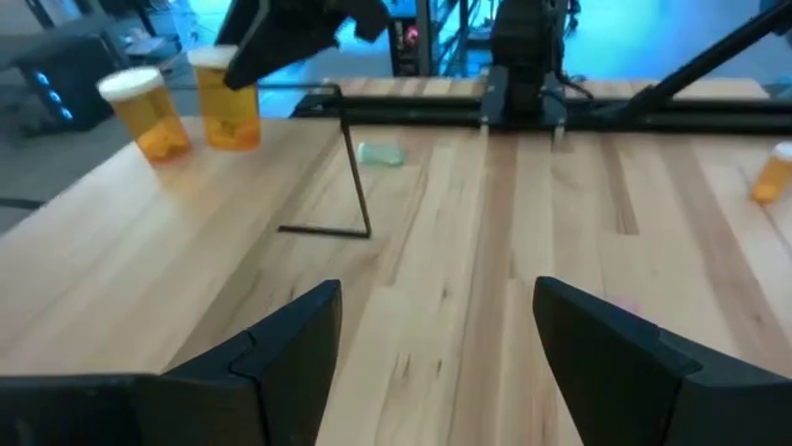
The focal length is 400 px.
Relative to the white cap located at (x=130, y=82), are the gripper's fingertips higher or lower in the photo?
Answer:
lower
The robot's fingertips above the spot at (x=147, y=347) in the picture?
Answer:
yes
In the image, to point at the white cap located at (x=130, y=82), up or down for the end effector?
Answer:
up
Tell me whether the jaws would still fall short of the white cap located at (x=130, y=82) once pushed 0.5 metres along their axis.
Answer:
no
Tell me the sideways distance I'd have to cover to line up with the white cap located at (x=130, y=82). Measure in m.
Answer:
left by 0.219
